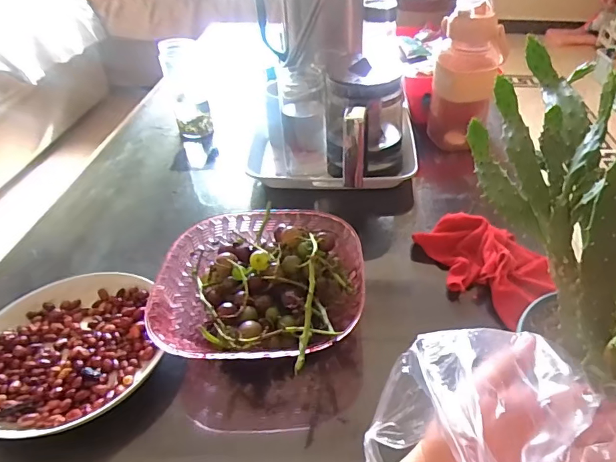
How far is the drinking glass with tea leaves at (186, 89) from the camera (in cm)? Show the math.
Edges: (174, 38), (196, 139)
Real span ≈ 20.2 cm
Apparent span = √((196 - 174)² + (139 - 38)²) = 103 px
Focal length ≈ 450 px
Distance from the camera = focal length × real span / apparent span = 450 × 20.2 / 103 = 88.3 cm
